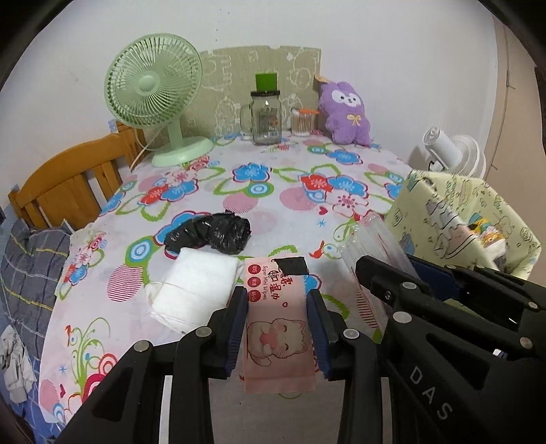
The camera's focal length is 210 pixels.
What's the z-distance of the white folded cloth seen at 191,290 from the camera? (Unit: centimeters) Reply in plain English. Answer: The z-distance from the camera to the white folded cloth seen at 191,290 is 17.2cm.
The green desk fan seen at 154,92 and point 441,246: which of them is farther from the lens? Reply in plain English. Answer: Depth comparison of the green desk fan seen at 154,92 and point 441,246: the farther is the green desk fan seen at 154,92.
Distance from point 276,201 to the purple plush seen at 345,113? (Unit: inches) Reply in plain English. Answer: The vector from the purple plush seen at 345,113 to point 276,201 has a length of 14.4in.
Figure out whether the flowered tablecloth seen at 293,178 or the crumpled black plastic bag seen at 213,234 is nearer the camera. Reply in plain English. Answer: Of the crumpled black plastic bag seen at 213,234 and the flowered tablecloth seen at 293,178, the shallower in depth is the crumpled black plastic bag.
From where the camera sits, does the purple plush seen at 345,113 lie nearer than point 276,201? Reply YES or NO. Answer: NO.
